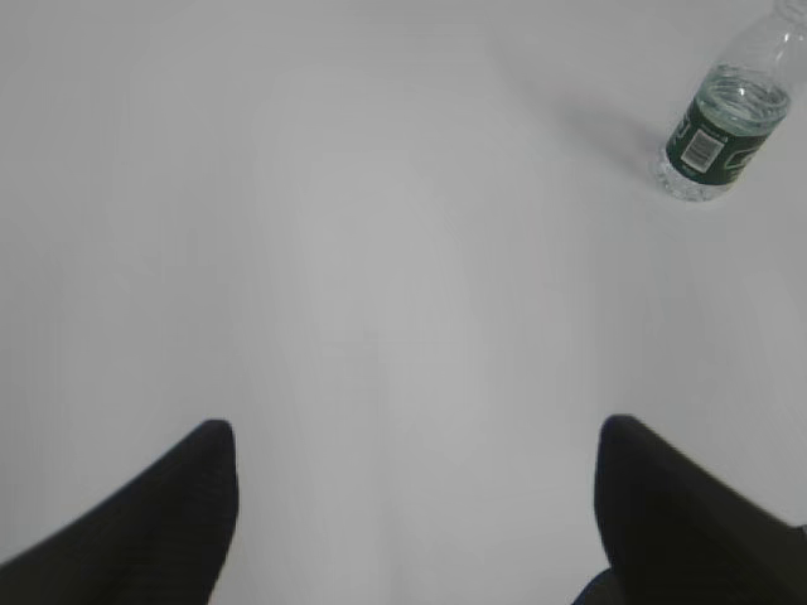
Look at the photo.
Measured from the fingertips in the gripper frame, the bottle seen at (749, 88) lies 8.9 in right, 1.8 in up and 13.3 in forward.
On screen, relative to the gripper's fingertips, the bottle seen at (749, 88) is higher.
